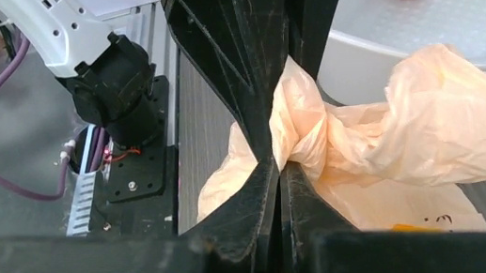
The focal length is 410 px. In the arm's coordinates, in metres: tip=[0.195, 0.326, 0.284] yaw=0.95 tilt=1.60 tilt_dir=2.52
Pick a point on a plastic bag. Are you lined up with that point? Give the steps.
Plastic bag: pixel (454, 132)
Spot straight below the gripper: (277, 166)
Error right in the image ≈ 0.054 m
Error up in the image ≈ -0.017 m, after correcting for the viewing angle (in raw pixels, the point is above the landing spot)
Image right, in the arm's axes = (cos(yaw), sin(yaw)) = (cos(0.95), sin(0.95)) = (0.582, 0.813)
Image up, in the arm's axes = (-sin(yaw), cos(yaw)) = (-0.813, 0.582)
Move = error right × image right + error up × image up = 0.054 × (0.582, 0.813) + (-0.017) × (-0.813, 0.582) = (0.045, 0.034) m
Target = tip + move = (0.195, 0.326) + (0.045, 0.034) = (0.240, 0.360) m
Distance to move = √(0.045² + 0.034²) = 0.056 m
Lined up (within 0.02 m)? 0.056 ≥ 0.02, so no
